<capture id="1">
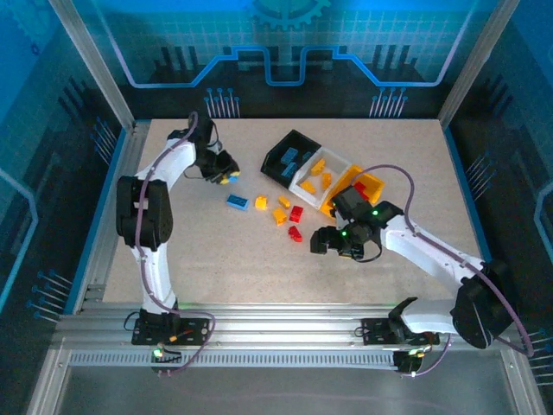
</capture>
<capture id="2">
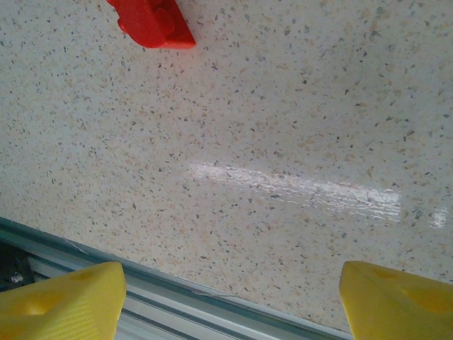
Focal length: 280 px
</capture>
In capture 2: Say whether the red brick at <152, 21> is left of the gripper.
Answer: Yes.
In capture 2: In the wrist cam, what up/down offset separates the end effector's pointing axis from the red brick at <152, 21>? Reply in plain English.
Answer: Roughly 79 millimetres up.
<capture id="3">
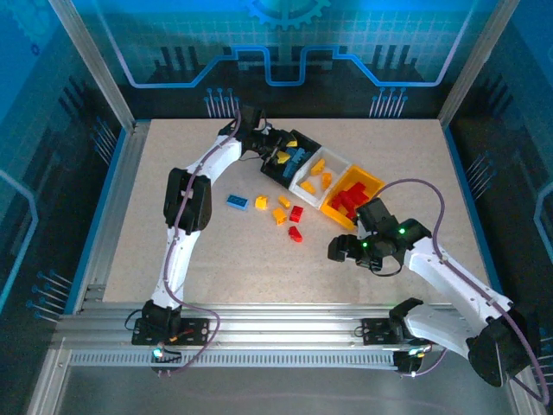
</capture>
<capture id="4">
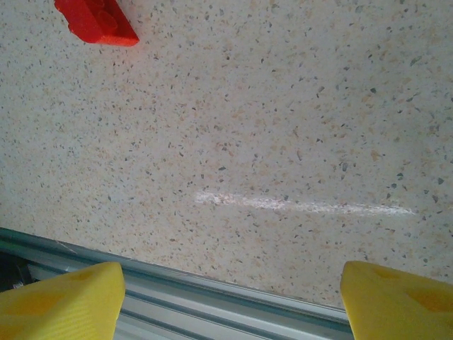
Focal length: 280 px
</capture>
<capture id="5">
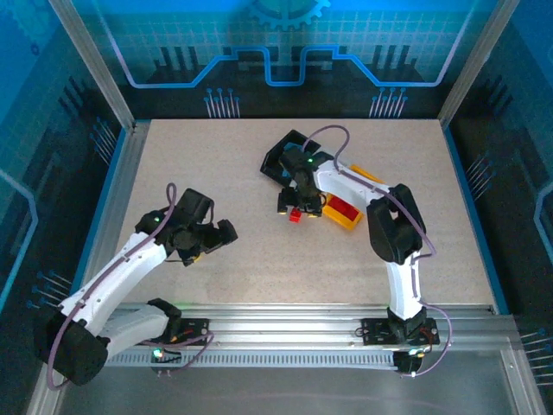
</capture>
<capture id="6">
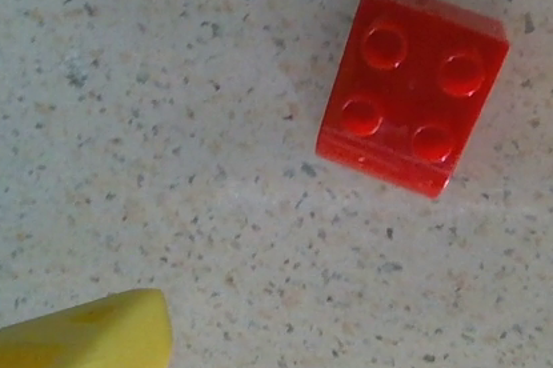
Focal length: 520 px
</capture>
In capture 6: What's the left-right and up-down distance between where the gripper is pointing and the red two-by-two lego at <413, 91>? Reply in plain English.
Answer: Just 10 millimetres right and 30 millimetres up.
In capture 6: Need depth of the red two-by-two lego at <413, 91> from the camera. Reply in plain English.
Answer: Looks like 107 millimetres.
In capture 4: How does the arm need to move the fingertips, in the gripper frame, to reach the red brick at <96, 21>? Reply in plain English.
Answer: Roughly 81 millimetres left, 81 millimetres up and 121 millimetres forward.
